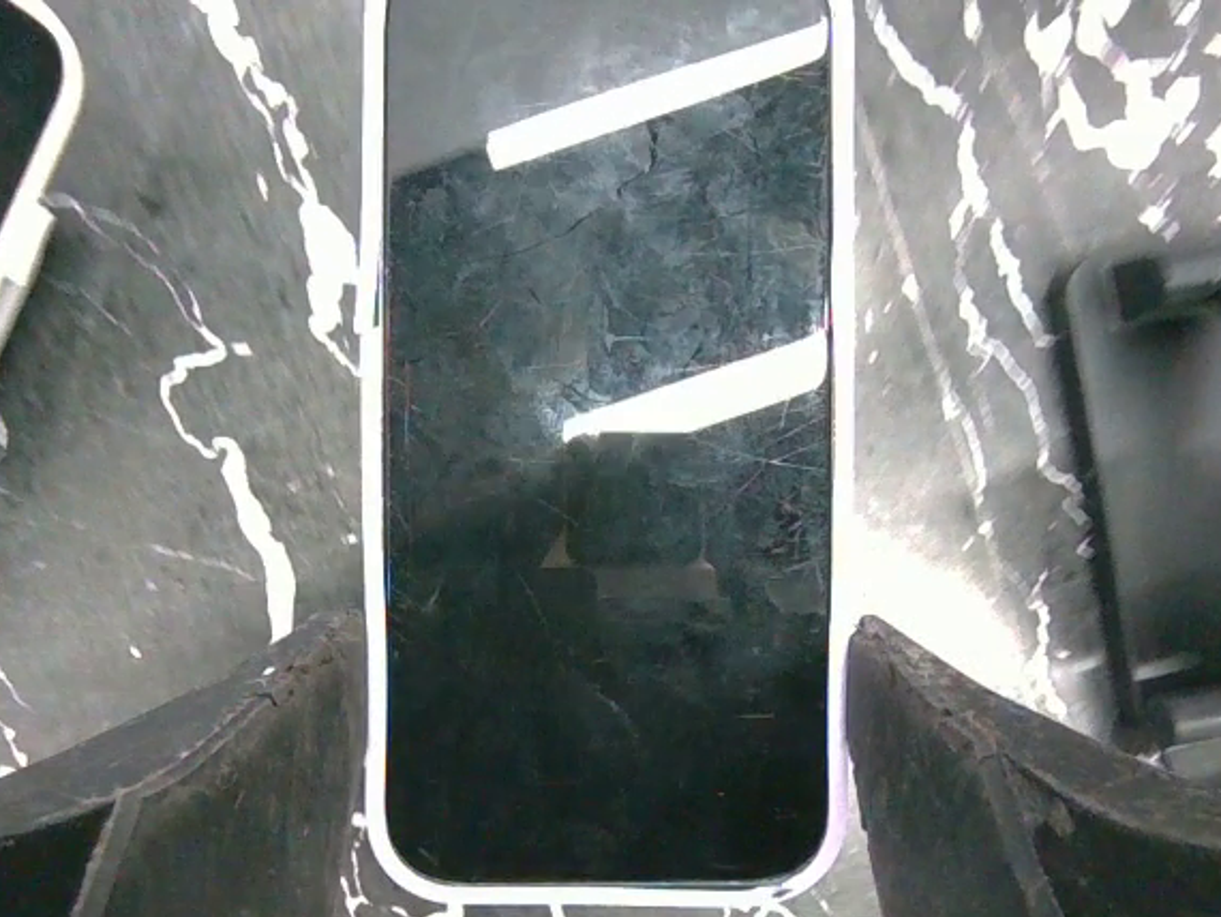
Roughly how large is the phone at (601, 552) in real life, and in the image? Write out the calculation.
Real size: about 11.5 cm
Opposite edges: (595, 133), (607, 900)
Size in the image = sqrt((607 - 595)^2 + (900 - 133)^2) = 767 px
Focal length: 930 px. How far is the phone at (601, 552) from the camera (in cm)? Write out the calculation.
Distance = focal length * real size / size in the image = 930 * 11.5 / 767 = 13.9 cm
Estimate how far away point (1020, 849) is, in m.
0.082
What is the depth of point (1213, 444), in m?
0.219
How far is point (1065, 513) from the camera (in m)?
0.221
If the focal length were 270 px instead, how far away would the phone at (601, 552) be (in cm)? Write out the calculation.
Distance = focal length * real size / size in the image = 270 * 11.5 / 767 = 4.0 cm
